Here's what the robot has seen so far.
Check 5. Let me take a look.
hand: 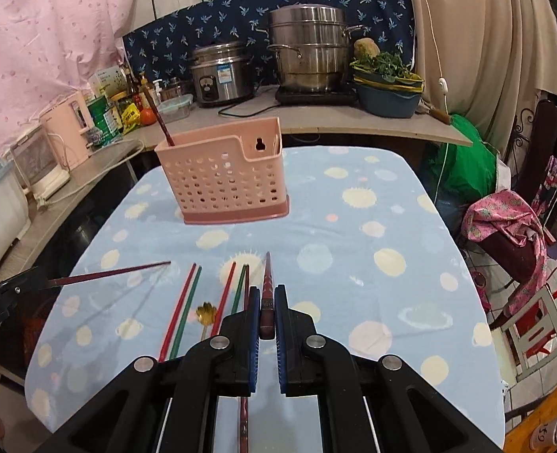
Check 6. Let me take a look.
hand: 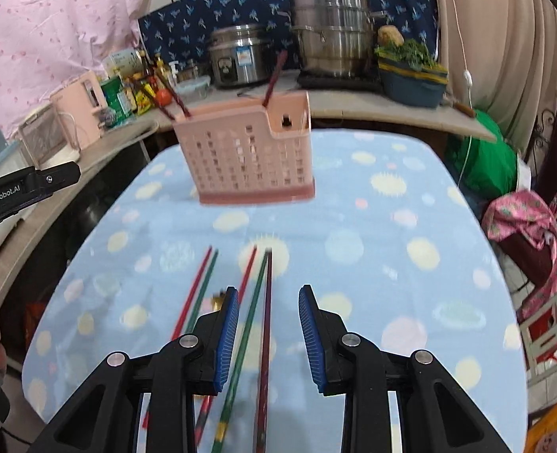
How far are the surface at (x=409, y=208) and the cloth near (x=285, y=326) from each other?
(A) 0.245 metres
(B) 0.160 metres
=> (A)
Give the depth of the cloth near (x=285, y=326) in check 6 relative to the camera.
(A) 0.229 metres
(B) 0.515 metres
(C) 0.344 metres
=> (A)
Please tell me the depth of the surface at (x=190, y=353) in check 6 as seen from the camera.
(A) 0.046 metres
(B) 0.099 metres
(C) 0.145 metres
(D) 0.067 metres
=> (D)
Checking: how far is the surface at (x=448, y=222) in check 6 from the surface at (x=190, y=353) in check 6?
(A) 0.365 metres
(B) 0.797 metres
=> (A)
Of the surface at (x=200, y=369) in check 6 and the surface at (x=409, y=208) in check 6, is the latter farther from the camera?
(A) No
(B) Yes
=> (B)
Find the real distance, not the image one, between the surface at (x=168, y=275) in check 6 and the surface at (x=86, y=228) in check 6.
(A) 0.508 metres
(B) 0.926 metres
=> (A)
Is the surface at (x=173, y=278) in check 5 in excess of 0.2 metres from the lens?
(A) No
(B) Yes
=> (B)
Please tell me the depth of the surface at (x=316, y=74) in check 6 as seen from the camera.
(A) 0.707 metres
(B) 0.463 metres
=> (A)
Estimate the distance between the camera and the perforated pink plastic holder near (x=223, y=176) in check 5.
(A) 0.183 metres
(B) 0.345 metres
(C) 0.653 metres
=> (B)
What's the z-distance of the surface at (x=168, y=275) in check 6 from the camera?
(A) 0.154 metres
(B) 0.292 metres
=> (B)
